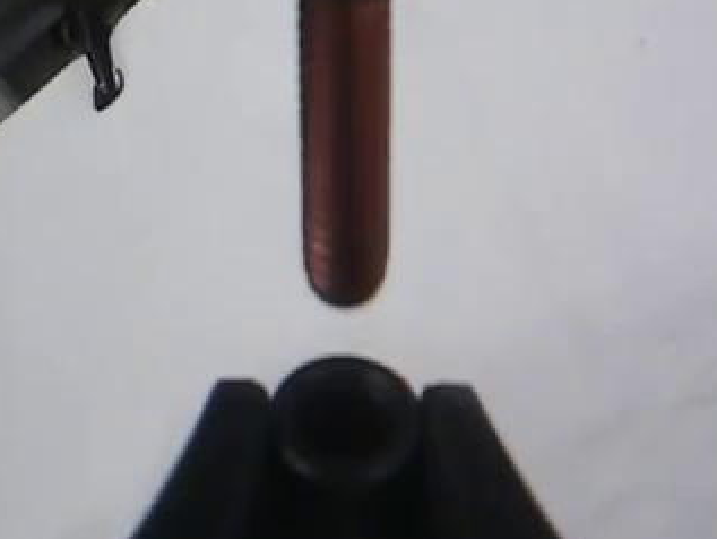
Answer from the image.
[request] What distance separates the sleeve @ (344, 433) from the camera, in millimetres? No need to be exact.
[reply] Estimated at 105 millimetres.
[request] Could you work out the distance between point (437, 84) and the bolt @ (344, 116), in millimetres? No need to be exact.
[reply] roughly 398 millimetres
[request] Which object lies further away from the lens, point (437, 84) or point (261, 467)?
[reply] Point (437, 84), by depth.
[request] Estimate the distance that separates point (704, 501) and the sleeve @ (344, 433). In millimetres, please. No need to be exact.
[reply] 254 millimetres or so.
